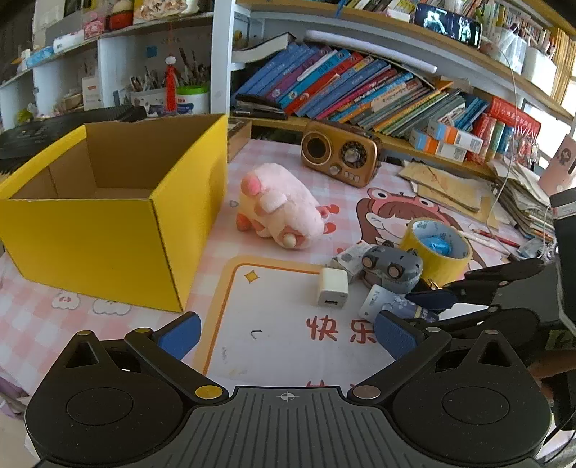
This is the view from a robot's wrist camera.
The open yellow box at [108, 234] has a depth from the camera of one hundred sixty-three millimetres.
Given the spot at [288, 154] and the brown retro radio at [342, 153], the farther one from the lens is the spot at [288, 154].
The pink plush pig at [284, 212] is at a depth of two hundred seventy-five millimetres.
